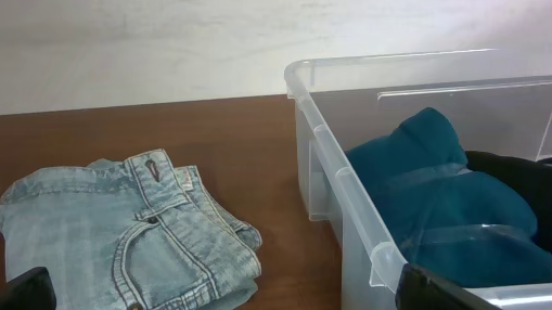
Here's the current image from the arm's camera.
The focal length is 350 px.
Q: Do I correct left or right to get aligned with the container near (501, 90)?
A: right
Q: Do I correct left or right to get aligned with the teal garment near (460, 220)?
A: right
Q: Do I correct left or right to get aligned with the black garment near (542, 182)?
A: right
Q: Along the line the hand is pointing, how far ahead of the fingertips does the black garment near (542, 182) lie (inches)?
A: 7.1 in
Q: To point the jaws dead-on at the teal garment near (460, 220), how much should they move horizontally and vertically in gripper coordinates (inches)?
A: right 6.5 in; down 3.0 in
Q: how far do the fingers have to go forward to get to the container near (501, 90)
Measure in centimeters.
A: 28.4 cm
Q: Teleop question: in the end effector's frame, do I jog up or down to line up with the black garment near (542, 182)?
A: down
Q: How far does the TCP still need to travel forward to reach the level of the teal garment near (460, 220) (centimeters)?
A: 13.5 cm
